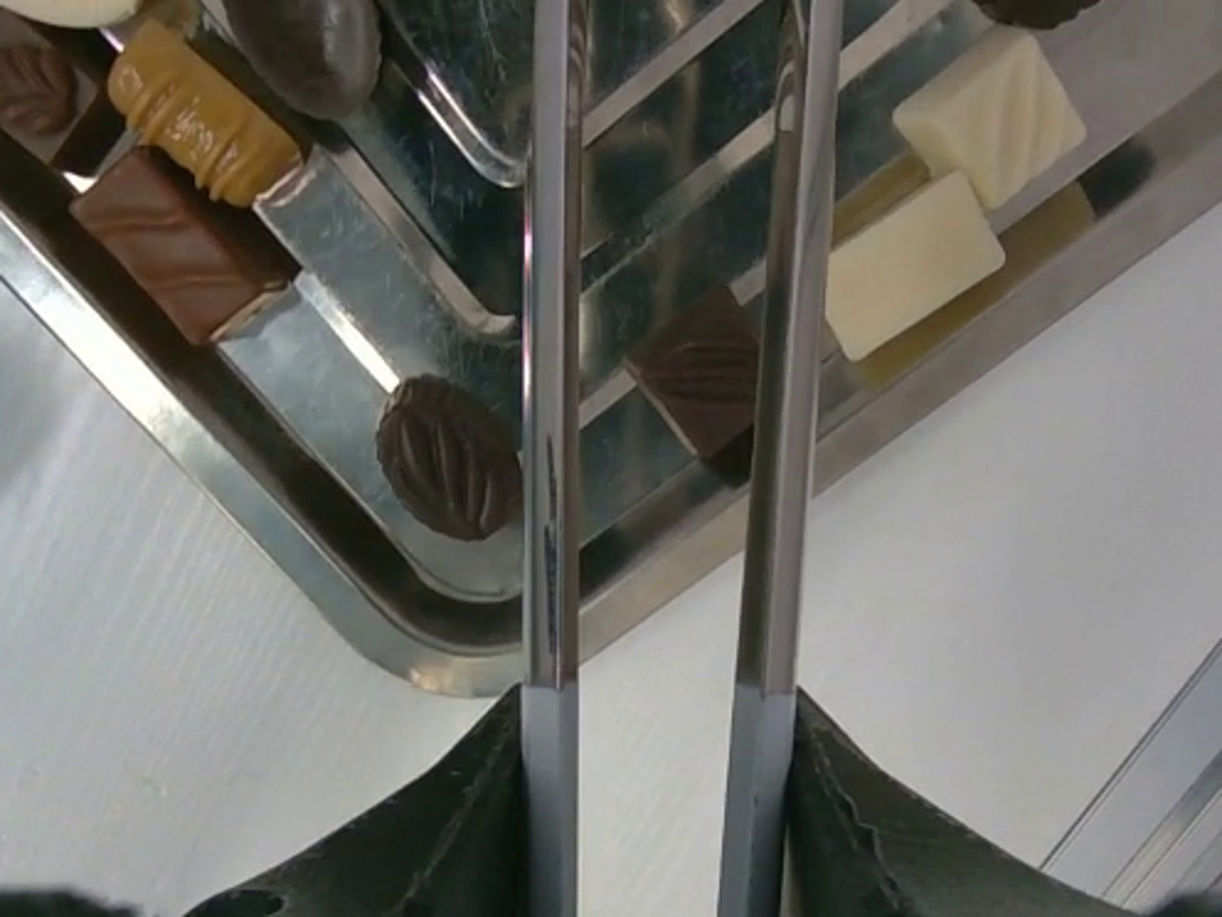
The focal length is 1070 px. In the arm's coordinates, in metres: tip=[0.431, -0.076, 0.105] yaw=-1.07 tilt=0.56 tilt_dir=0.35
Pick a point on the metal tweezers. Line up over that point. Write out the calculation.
Metal tweezers: at (553, 753)
Going straight down, the gripper lands at: (622, 519)
Gap right in the image ≈ -0.013 m
Gap up in the image ≈ 0.009 m (measured parallel to the ground, though from here the point appears below the landing spot)
Image right, in the arm's axes = (cos(yaw), sin(yaw)) = (cos(-1.07), sin(-1.07)) = (0.480, -0.877)
Image up, in the arm's axes = (-sin(yaw), cos(yaw)) = (0.877, 0.480)
Move = gap right · image right + gap up · image up = -0.013 · (0.480, -0.877) + 0.009 · (0.877, 0.480) = (0.002, 0.016) m
Goal = tip + move = (0.431, -0.076) + (0.002, 0.016) = (0.433, -0.060) m
Distance to move = √(0.002² + 0.016²) = 0.016 m
Lined up before the move (within 0.02 m)? 0.016 < 0.02, so yes
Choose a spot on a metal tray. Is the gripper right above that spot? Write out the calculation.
Metal tray: at (1213, 72)
Going straight down, the gripper lands at: (622, 519)
Gap right in the image ≈ 0.121 m
Gap up in the image ≈ 0.092 m
Image right, in the arm's axes = (cos(yaw), sin(yaw)) = (cos(-1.07), sin(-1.07)) = (0.480, -0.877)
Image up, in the arm's axes = (-sin(yaw), cos(yaw)) = (0.877, 0.480)
Move = gap right · image right + gap up · image up = 0.121 · (0.480, -0.877) + 0.092 · (0.877, 0.480) = (0.139, -0.062) m
Goal = tip + move = (0.431, -0.076) + (0.139, -0.062) = (0.570, -0.138) m
Distance to move = √(0.139² + (-0.062)²) = 0.152 m
Lined up (within 0.02 m)? 0.152 ≥ 0.02, so no
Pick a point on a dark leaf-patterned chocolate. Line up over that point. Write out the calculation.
Dark leaf-patterned chocolate: at (16, 80)
Going straight down, the gripper lands at: (622, 519)
Gap right in the image ≈ -0.106 m
Gap up in the image ≈ 0.088 m
Image right, in the arm's axes = (cos(yaw), sin(yaw)) = (cos(-1.07), sin(-1.07)) = (0.480, -0.877)
Image up, in the arm's axes = (-sin(yaw), cos(yaw)) = (0.877, 0.480)
Move = gap right · image right + gap up · image up = -0.106 · (0.480, -0.877) + 0.088 · (0.877, 0.480) = (0.026, 0.135) m
Goal = tip + move = (0.431, -0.076) + (0.026, 0.135) = (0.457, 0.059) m
Distance to move = √(0.026² + 0.135²) = 0.137 m
Lined up before the move (within 0.02 m)? 0.137 ≥ 0.02, so no
